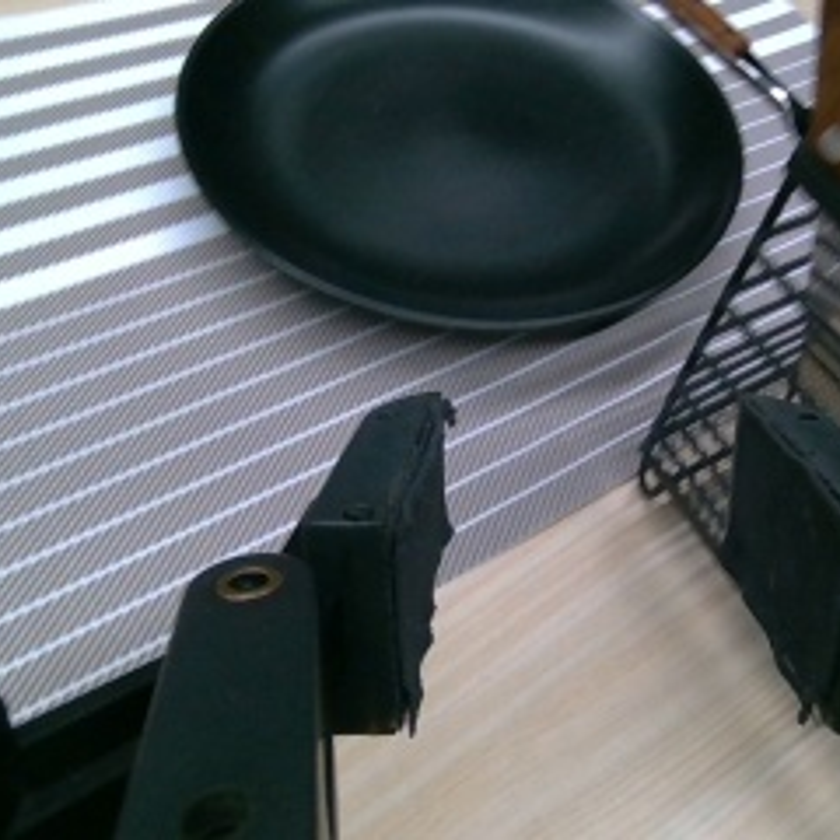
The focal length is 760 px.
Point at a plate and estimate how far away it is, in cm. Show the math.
Pixel: (463, 148)
Edges: (190, 166), (740, 166)
Span in pixels = 740 - 190 = 550 px
True span ≈ 19.7 cm
Distance = focal length · true span / span in pixels = 760 · 19.7 / 550 = 27.2 cm
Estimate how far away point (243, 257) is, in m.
0.267
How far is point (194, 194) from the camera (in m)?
0.279
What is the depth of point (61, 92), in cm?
29.6
